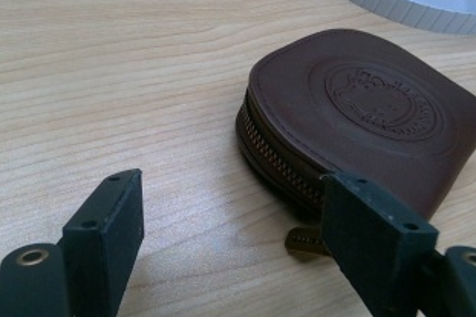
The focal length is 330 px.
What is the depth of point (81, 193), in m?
0.128
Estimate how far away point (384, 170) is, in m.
0.112
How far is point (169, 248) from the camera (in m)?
0.120
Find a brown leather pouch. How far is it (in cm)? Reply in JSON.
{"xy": [351, 109], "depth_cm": 12.8}
